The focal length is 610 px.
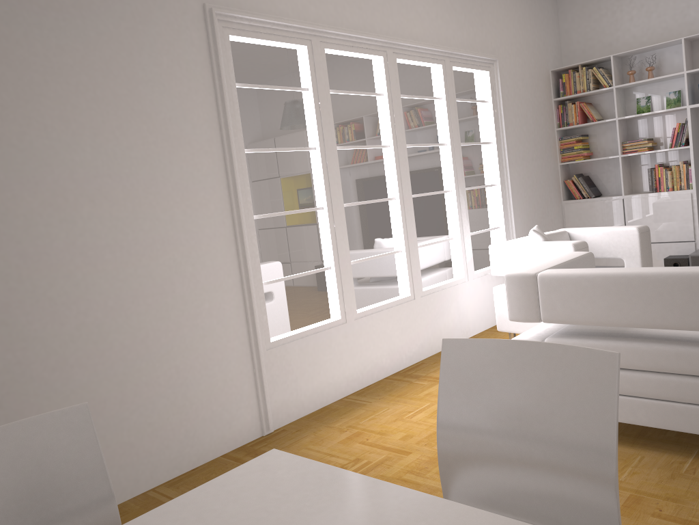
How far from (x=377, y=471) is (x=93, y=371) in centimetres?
145

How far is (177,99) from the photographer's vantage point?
3.28 m

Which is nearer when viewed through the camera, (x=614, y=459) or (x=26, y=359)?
(x=614, y=459)

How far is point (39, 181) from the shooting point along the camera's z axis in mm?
2743

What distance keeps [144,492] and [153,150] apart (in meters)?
1.74

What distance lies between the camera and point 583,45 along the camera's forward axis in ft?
22.3

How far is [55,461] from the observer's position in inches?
55.5

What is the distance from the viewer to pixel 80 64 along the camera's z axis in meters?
2.89

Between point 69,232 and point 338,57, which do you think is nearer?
point 69,232

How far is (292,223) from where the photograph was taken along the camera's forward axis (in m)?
3.92

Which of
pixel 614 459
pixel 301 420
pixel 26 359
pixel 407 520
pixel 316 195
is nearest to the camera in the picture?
pixel 407 520

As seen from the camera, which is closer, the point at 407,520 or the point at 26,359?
the point at 407,520

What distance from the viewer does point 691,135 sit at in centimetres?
589

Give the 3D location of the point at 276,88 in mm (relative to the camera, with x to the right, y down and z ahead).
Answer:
(-466, -1024, 3847)

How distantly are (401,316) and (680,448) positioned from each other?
2.19 meters

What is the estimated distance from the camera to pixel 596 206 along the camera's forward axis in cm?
659

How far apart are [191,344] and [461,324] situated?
8.80 feet

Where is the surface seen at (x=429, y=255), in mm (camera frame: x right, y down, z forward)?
(659, 46, 5016)

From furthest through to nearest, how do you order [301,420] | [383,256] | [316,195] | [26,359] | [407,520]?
1. [383,256]
2. [316,195]
3. [301,420]
4. [26,359]
5. [407,520]

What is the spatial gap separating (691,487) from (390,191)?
2827 millimetres

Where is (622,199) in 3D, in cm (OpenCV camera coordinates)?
(288, -53, 640)

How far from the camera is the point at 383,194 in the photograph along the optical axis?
15.1 ft

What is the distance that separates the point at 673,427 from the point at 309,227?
7.75 ft
